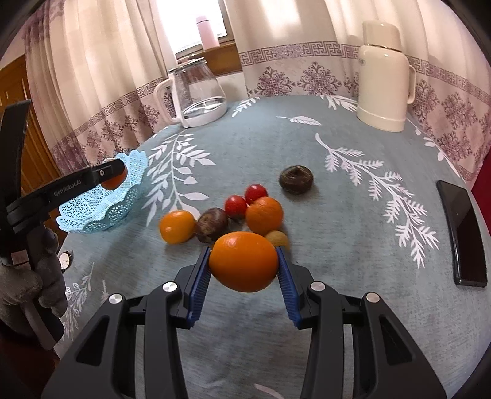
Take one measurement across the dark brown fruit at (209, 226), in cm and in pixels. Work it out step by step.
True span ≈ 4.0 cm
Edge pixels: (197, 236), (226, 213)
Span in the image = √((226 − 197)² + (236 − 213)²) = 37 px
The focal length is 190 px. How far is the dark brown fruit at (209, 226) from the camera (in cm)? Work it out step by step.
Distance from the camera = focal length × true span ÷ span in the image = 190 × 4.0 ÷ 37 = 20.5 cm
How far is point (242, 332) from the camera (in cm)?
12.7
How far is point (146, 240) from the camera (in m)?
0.225
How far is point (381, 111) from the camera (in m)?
0.280
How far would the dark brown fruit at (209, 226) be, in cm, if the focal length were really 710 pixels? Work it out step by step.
Distance from the camera = focal length × true span ÷ span in the image = 710 × 4.0 ÷ 37 = 76.8 cm
